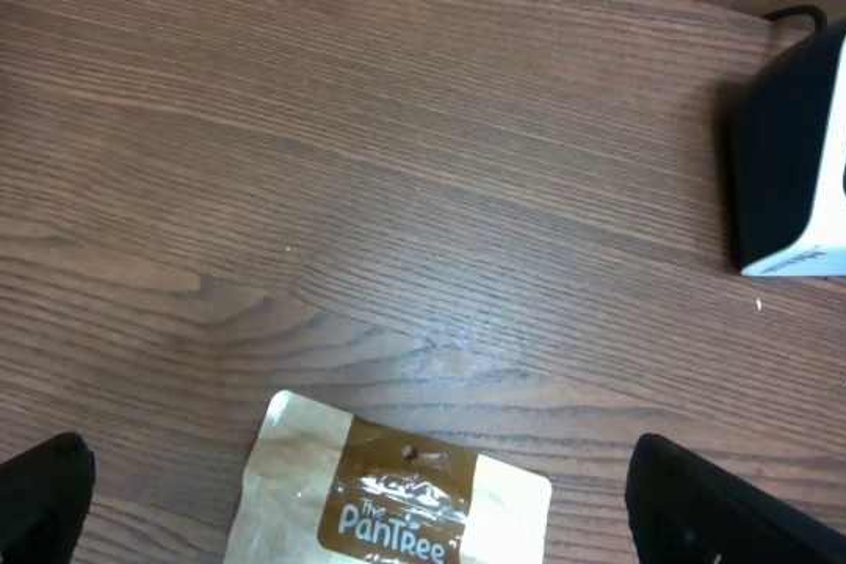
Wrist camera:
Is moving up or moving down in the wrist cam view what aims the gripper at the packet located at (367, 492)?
Down.

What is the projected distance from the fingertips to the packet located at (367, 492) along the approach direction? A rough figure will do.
~11 centimeters.

